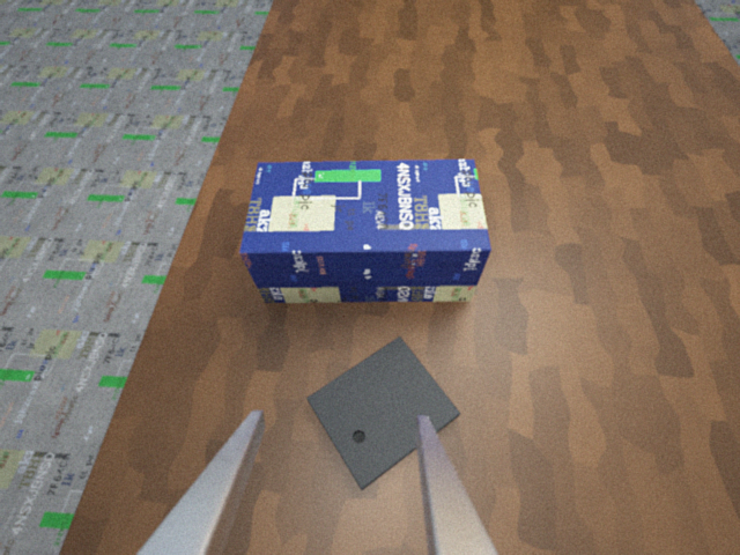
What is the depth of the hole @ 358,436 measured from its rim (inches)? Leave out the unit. 0.3
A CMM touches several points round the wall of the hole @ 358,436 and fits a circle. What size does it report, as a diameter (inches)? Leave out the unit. 0.3
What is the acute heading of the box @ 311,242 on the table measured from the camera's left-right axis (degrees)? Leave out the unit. 0
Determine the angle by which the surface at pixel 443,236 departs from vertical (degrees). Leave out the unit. 90
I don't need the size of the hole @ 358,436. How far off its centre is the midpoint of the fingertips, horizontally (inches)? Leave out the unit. 0.7
